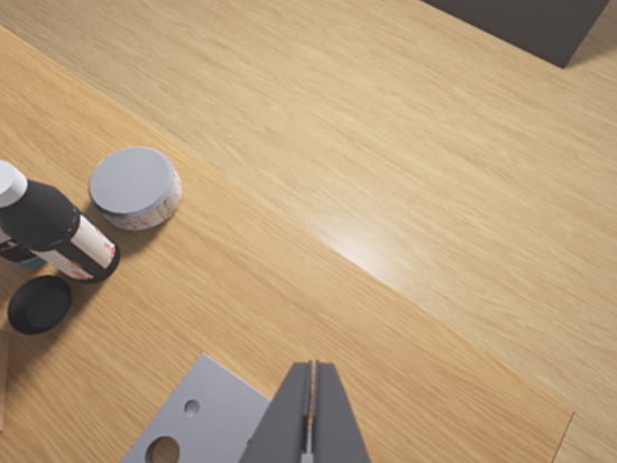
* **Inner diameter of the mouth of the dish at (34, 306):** 5.5 cm
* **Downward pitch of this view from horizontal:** 65 degrees
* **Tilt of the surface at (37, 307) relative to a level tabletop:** 0 degrees
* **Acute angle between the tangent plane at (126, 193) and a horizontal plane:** 0 degrees
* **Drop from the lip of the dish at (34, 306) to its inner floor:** 1.2 cm
